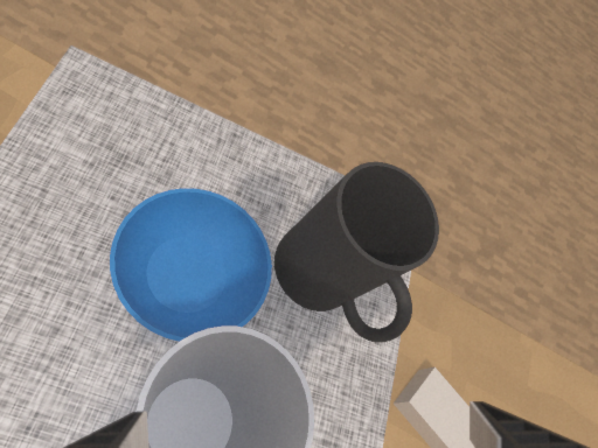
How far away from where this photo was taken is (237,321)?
13.28 inches

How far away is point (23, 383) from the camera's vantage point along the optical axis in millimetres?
302

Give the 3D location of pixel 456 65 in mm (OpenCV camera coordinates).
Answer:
(644, -649, 2028)

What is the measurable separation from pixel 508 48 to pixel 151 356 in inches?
91.56

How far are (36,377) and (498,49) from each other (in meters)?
2.32

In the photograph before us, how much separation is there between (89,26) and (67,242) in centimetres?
132.5

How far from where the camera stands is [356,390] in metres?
0.38

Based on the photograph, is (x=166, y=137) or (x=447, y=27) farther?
(x=447, y=27)

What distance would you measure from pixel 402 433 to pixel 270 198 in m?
0.21

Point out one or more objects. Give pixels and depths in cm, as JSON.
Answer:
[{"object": "bowl", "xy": [189, 263], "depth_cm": 36.6}, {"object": "mug", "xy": [379, 228], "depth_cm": 38.1}, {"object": "block", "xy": [436, 411], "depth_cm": 37.7}, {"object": "cup", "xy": [228, 393], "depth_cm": 33.5}]

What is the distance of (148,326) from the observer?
1.016ft

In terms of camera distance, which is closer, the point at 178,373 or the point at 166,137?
the point at 178,373

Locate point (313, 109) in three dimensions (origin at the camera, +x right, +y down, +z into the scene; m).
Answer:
(0.049, -0.384, 1.649)

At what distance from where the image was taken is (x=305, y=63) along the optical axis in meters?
1.71

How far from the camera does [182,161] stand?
0.40 m

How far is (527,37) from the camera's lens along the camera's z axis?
2311 mm

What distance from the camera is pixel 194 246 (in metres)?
0.37

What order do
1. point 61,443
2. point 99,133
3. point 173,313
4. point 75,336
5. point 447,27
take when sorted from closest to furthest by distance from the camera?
point 61,443
point 75,336
point 173,313
point 99,133
point 447,27
